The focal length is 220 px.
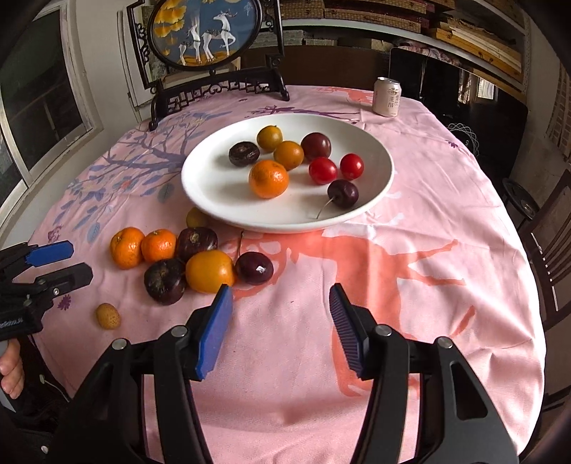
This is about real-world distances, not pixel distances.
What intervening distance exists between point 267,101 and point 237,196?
39.4 centimetres

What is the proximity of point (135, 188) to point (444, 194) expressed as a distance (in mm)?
444

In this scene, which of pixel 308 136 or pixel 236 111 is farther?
pixel 236 111

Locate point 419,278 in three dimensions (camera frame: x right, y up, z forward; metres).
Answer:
(0.120, -0.040, 0.162)

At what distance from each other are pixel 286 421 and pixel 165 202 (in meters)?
0.268

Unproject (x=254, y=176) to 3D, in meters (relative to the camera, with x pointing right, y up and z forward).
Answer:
(-0.028, 0.056, 0.211)

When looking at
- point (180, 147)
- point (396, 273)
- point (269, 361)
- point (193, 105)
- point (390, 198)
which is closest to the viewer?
point (269, 361)

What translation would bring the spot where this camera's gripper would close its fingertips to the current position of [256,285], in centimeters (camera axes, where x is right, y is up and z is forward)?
(-2.1, -0.3, 3.4)

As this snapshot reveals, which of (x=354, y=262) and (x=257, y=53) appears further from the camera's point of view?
(x=257, y=53)

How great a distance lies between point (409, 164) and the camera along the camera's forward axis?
0.274m

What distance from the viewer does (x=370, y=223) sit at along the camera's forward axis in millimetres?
206

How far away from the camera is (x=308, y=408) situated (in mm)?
109

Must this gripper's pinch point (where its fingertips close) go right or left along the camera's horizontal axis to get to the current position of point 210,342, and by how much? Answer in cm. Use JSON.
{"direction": "left", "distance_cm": 3.0}

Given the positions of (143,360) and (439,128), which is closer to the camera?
(143,360)

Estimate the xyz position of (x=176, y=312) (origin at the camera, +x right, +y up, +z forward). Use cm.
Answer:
(-8.9, -6.6, 16.0)

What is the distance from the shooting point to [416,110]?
17.84 inches

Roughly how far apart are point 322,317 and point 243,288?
0.067m

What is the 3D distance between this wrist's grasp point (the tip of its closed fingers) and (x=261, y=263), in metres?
0.040

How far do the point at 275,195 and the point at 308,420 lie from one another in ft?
0.648

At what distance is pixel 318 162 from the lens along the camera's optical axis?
227 mm

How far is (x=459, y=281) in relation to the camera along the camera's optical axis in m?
0.150

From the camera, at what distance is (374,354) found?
6.7cm

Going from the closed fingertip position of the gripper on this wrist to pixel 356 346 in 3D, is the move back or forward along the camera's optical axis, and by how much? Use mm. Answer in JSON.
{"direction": "back", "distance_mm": 58}

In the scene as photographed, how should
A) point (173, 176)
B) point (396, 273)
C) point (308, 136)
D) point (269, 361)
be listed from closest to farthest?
1. point (269, 361)
2. point (396, 273)
3. point (308, 136)
4. point (173, 176)

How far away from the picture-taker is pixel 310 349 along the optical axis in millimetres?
139

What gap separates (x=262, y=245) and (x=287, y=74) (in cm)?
118.9

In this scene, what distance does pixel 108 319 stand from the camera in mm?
135
